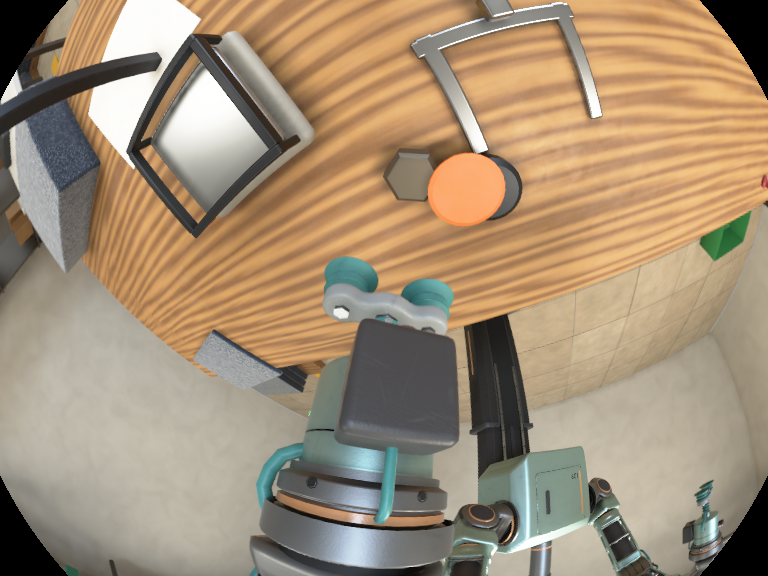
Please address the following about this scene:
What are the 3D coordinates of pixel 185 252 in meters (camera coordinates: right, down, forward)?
(-0.488, -0.087, 0.499)

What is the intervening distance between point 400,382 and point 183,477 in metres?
3.914

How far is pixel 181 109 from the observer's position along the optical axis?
0.214 meters

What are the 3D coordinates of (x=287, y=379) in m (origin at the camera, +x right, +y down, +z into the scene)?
(-0.899, 0.852, 2.182)

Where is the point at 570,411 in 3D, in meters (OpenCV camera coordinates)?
(2.584, 1.711, 2.622)

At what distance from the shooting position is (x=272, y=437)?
338.6 centimetres

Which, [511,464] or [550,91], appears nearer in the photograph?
[550,91]

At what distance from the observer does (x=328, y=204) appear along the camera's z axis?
1.295ft

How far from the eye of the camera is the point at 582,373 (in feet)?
7.345

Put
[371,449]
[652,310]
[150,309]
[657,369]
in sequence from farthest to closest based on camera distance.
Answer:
[657,369] → [652,310] → [150,309] → [371,449]

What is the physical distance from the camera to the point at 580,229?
14.18 inches

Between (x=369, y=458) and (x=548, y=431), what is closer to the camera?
(x=369, y=458)

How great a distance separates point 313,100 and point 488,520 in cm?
81.8

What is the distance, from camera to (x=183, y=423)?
7.441 ft

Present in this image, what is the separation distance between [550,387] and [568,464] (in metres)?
2.611

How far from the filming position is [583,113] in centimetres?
22.8

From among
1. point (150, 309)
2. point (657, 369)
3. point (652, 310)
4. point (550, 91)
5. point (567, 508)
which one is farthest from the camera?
point (657, 369)

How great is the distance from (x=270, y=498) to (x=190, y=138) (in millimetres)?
411

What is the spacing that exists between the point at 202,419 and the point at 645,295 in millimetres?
5057

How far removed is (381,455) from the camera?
0.067m

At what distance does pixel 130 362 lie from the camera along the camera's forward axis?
1.920 meters

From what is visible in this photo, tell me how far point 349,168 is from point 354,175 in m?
0.013

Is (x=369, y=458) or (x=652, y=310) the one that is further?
(x=652, y=310)
